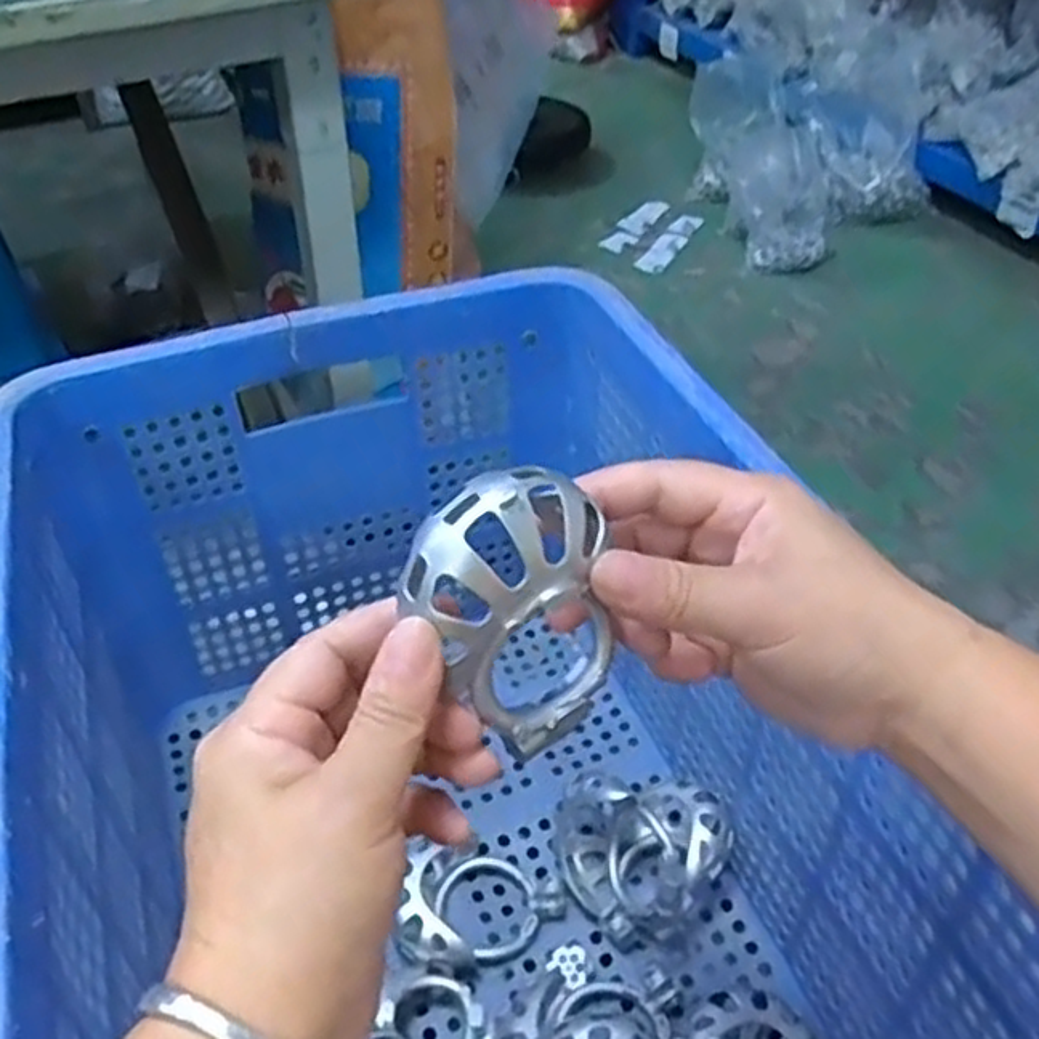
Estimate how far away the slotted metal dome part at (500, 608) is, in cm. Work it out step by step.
Endpoints: (520, 468), (520, 763)
Actual size: about 8.9 cm
Size in pixels = 763 - 468 = 295 px
Focal length: about 990 px
Depth = focal length * actual size / size in pixels = 990 * 8.9 / 295 = 29.9 cm
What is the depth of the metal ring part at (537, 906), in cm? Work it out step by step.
Endpoints: (399, 907), (566, 906)
Actual size: about 9.9 cm
Size in pixels = sqrt((566 - 399)^2 + (907 - 906)^2) = 167 px
Depth = focal length * actual size / size in pixels = 990 * 9.9 / 167 = 58.7 cm
